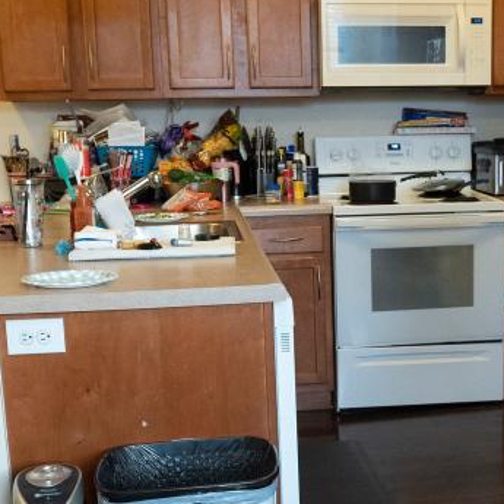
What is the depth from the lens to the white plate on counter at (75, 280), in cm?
210.4
